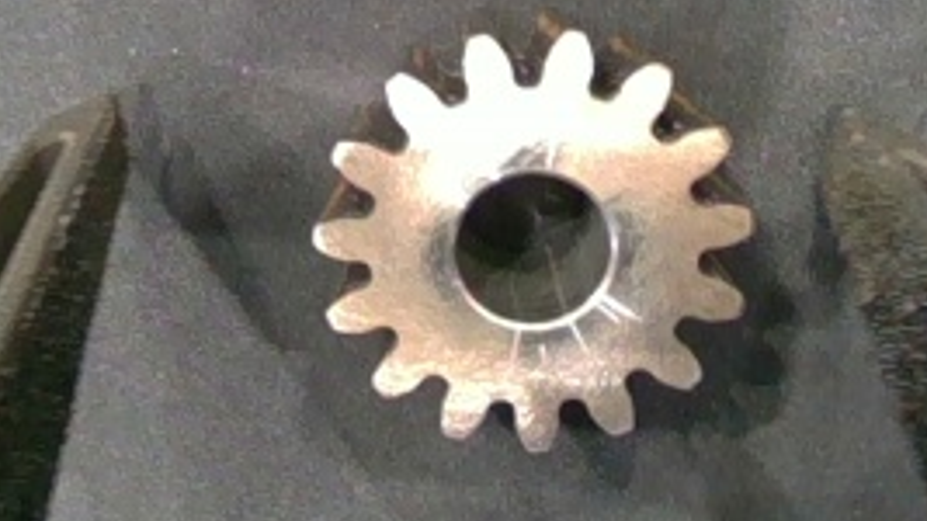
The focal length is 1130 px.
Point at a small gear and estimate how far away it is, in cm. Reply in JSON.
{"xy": [539, 227], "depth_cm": 13.1}
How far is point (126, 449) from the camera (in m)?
0.14
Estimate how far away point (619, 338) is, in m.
0.11
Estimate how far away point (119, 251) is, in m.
0.14
